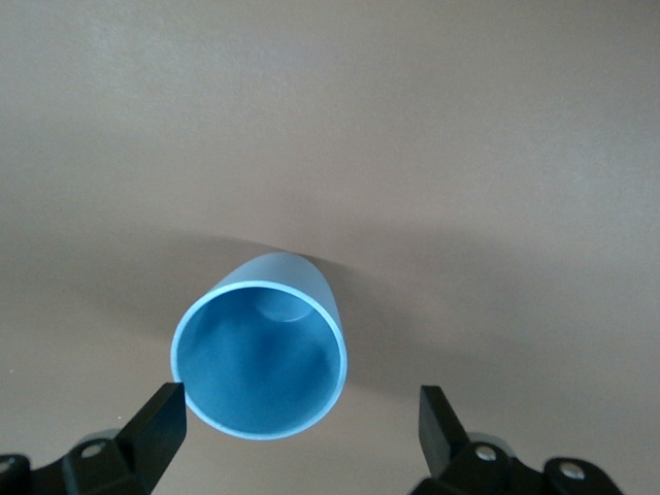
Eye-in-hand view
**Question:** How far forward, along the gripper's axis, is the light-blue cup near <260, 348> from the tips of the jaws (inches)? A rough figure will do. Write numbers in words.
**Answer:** four inches

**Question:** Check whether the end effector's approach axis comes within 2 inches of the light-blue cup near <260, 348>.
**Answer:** yep

